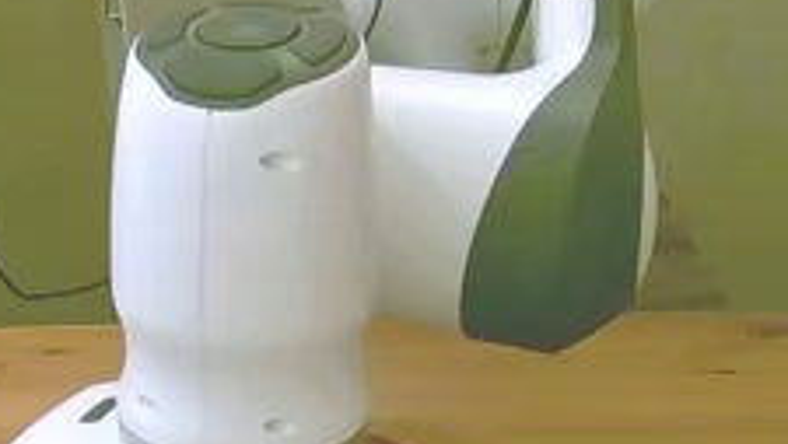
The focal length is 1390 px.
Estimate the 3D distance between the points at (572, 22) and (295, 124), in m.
0.167
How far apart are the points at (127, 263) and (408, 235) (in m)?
0.105
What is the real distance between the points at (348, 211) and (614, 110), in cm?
11.8
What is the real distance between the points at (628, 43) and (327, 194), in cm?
16.8
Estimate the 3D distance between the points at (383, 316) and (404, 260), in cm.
3.6
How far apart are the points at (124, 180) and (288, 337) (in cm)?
7.0
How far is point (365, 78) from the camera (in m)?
0.423
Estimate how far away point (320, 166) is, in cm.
40.8
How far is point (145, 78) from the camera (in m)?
0.414
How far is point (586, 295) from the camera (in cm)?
48.0
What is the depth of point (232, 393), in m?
0.438
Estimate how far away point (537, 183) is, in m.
0.466
